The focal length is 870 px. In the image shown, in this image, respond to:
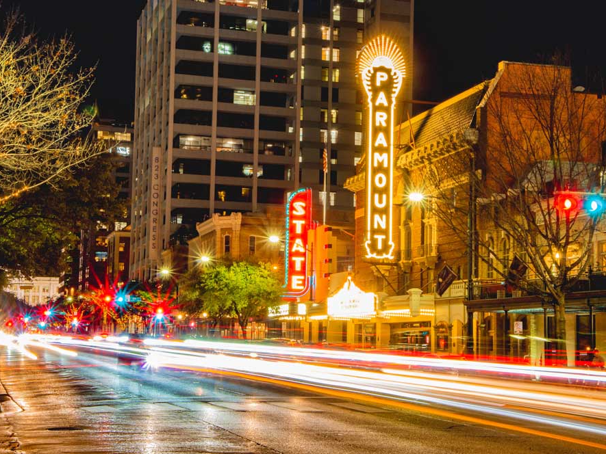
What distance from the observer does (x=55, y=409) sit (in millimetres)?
19037

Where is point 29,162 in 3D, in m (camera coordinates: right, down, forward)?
(-7.14, -1.69, 22.73)

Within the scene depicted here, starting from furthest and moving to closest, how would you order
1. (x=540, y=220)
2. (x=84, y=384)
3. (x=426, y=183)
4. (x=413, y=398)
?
(x=426, y=183) → (x=540, y=220) → (x=84, y=384) → (x=413, y=398)

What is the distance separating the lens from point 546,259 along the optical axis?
41609 mm

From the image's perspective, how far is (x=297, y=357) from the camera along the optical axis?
142ft

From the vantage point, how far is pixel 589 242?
108 feet

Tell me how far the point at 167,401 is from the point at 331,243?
1803 inches

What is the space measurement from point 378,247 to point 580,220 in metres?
15.6

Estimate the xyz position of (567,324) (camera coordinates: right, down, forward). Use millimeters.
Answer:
(12366, 4553, 40257)

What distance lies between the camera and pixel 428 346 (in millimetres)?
49665

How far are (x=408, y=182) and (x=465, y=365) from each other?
27.3 meters

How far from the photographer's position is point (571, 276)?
38.4m

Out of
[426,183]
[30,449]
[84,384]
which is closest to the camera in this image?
[30,449]

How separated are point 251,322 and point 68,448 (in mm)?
62325

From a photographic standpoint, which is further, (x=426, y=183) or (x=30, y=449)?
(x=426, y=183)

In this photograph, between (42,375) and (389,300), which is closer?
(42,375)

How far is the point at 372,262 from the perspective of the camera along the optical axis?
52.7 metres

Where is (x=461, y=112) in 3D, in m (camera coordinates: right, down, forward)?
(9.19, -6.66, 50.17)

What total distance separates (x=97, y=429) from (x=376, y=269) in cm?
4172

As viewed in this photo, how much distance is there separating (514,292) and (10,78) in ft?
94.9

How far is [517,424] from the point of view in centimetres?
1609

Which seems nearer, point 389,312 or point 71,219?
point 71,219

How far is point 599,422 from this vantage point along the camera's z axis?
53.7ft
